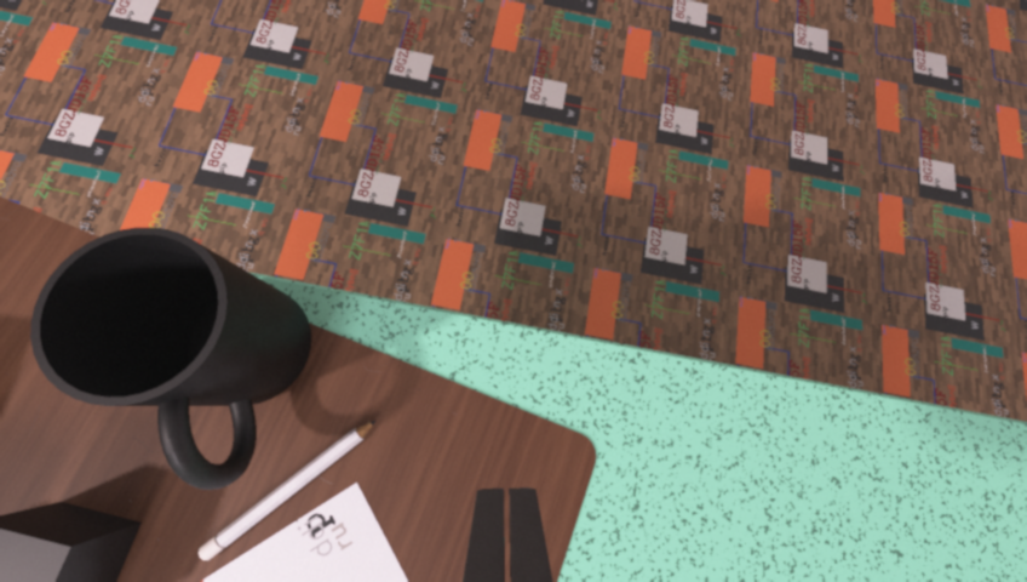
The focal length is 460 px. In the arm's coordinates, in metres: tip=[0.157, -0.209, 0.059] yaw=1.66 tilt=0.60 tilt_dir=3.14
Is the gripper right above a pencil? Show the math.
Pencil: pixel (282, 492)
Spot straight below the gripper: (489, 446)
Error right in the image ≈ -0.106 m
Error up in the image ≈ -0.019 m
Image right, in the arm's axes = (cos(yaw), sin(yaw)) = (cos(1.66), sin(1.66)) = (-0.089, 0.996)
Image up, in the arm's axes = (-sin(yaw), cos(yaw)) = (-0.996, -0.089)
Move = error right * image right + error up * image up = -0.106 * (-0.089, 0.996) + (-0.019) * (-0.996, -0.089) = (0.028, -0.104) m
Goal = tip + move = (0.157, -0.209) + (0.028, -0.104) = (0.185, -0.313) m
Distance to move = sqrt(0.028^2 + (-0.104)^2) = 0.108 m
Lined up (within 0.02 m)? 0.108 >= 0.02, so no
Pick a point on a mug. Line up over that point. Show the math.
Mug: pixel (156, 326)
Spot straight below the gripper: (489, 446)
Error right in the image ≈ -0.164 m
Error up in the image ≈ 0.064 m
Image right, in the arm's axes = (cos(yaw), sin(yaw)) = (cos(1.66), sin(1.66)) = (-0.089, 0.996)
Image up, in the arm's axes = (-sin(yaw), cos(yaw)) = (-0.996, -0.089)
Move = error right * image right + error up * image up = -0.164 * (-0.089, 0.996) + 0.064 * (-0.996, -0.089) = (-0.049, -0.169) m
Goal = tip + move = (0.157, -0.209) + (-0.049, -0.169) = (0.108, -0.378) m
Distance to move = sqrt((-0.049)^2 + (-0.169)^2) = 0.176 m
Lined up to begin with (within 0.02 m)? 0.176 >= 0.02, so no
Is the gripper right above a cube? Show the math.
Cube: pixel (64, 545)
Spot straight below the gripper: (489, 446)
Error right in the image ≈ -0.178 m
Error up in the image ≈ -0.030 m
Image right, in the arm's axes = (cos(yaw), sin(yaw)) = (cos(1.66), sin(1.66)) = (-0.089, 0.996)
Image up, in the arm's axes = (-sin(yaw), cos(yaw)) = (-0.996, -0.089)
Move = error right * image right + error up * image up = -0.178 * (-0.089, 0.996) + (-0.030) * (-0.996, -0.089) = (0.046, -0.175) m
Goal = tip + move = (0.157, -0.209) + (0.046, -0.175) = (0.203, -0.384) m
Distance to move = sqrt(0.046^2 + (-0.175)^2) = 0.181 m
Lined up (within 0.02 m)? 0.181 >= 0.02, so no
